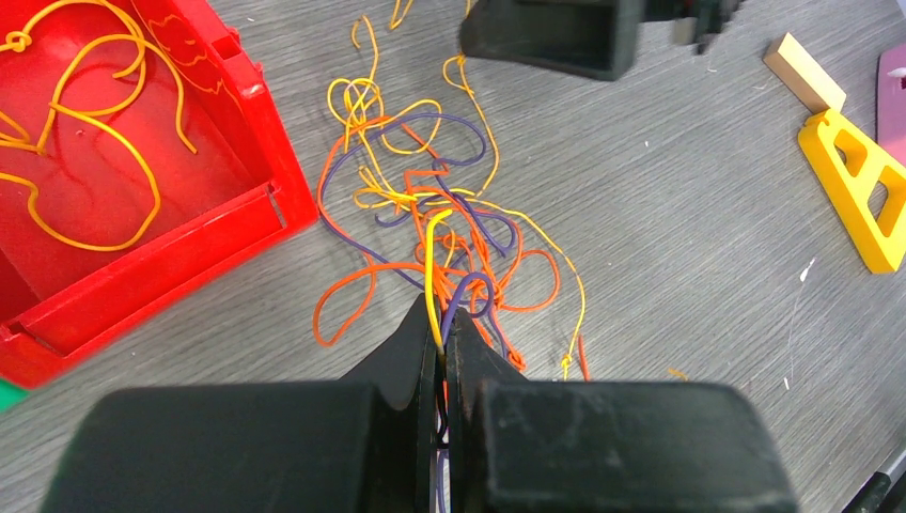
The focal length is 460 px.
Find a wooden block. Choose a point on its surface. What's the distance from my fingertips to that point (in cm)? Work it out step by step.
Where the fingertips would meet: at (443, 314), depth ~ 14.9 cm
Wooden block: at (791, 63), depth ~ 35.8 cm
Ahead = object depth - fingertip depth = 35.8 - 14.9 = 20.9 cm
Right of the fingertips ~ 26.8 cm
Down from the fingertips ~ -17.0 cm
Straight-line distance = sqrt(ahead**2 + right**2 + down**2) = sqrt(20.9**2 + 26.8**2 + (-17.0)**2) = 38.0 cm
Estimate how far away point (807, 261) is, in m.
0.348
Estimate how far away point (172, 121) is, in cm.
21.4
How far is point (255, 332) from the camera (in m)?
0.214
